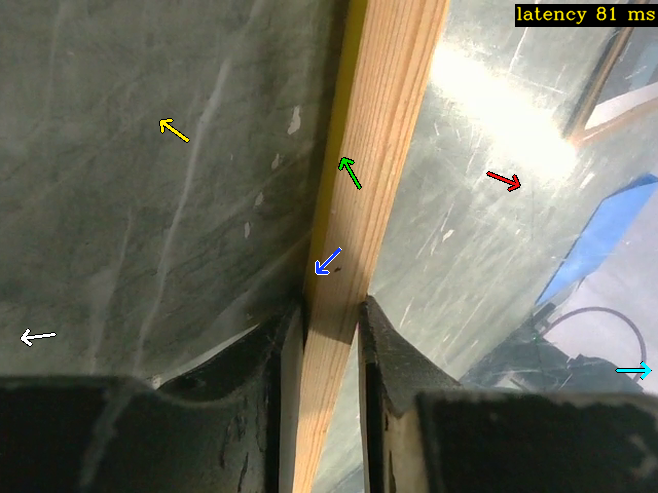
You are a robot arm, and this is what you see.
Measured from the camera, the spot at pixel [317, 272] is 13.1 cm away.
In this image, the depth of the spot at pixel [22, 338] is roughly 9.1 cm.
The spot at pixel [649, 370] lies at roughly 75.9 cm from the camera.
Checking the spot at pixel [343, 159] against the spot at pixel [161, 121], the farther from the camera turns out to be the spot at pixel [343, 159].
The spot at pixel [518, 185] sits 24.6 cm from the camera.
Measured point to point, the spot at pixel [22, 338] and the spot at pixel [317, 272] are 7.1 cm apart.
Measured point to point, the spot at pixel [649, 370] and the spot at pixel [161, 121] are 93.9 cm apart.
